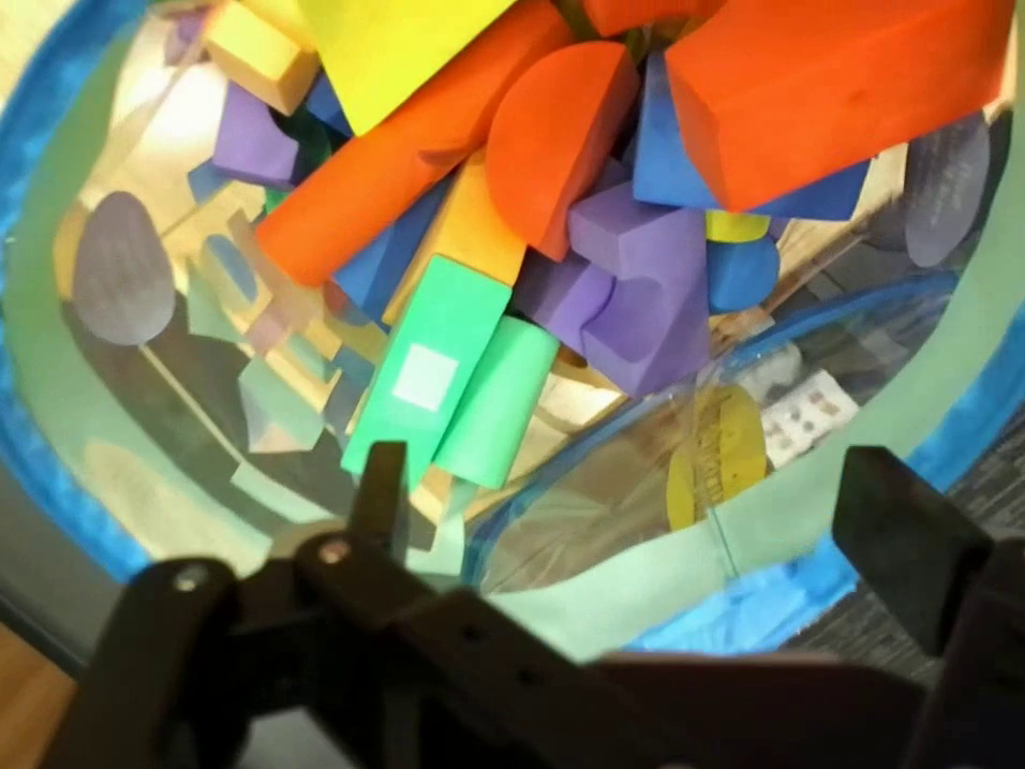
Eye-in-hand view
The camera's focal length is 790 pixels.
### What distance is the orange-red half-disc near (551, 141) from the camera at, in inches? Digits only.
12.1

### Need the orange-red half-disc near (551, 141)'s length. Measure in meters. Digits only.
0.076

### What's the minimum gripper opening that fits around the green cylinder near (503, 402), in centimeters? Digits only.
3.4

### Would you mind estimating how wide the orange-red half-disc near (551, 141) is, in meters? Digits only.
0.047

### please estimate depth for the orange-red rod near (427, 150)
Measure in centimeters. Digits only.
32.4

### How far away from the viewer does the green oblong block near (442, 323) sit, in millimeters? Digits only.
338

